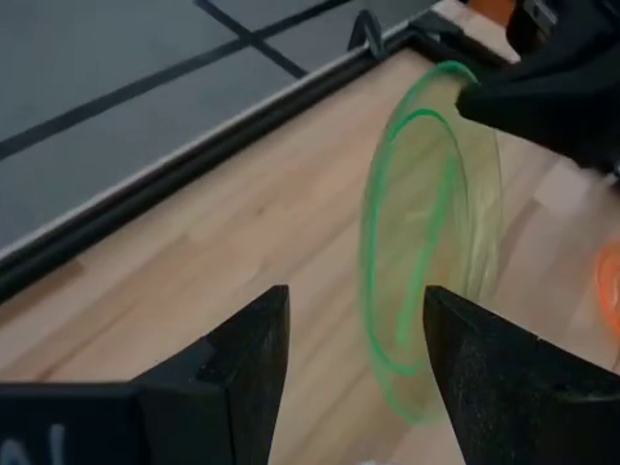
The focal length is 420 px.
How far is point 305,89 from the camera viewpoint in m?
0.466

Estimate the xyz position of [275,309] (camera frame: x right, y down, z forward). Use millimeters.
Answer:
(-7, 16, 90)

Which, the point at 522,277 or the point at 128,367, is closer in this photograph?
the point at 128,367

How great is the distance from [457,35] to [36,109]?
4.902 feet

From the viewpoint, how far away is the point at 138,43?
1.793 m

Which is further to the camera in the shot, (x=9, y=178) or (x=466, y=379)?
(x=9, y=178)

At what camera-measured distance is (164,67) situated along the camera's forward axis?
5.692 feet

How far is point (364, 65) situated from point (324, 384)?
389 millimetres

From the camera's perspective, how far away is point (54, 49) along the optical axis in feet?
5.514

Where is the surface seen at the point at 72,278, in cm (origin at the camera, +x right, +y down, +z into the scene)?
(-17.8, 3.5, 31.9)

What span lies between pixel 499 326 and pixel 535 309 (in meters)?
0.341

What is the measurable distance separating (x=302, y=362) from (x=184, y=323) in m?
0.093

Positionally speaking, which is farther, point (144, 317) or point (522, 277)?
point (522, 277)

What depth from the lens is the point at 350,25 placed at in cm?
217.7

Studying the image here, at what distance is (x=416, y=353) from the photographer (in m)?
0.333

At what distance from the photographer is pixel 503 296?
14.66 inches

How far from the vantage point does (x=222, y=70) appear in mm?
1790

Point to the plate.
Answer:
(426,233)
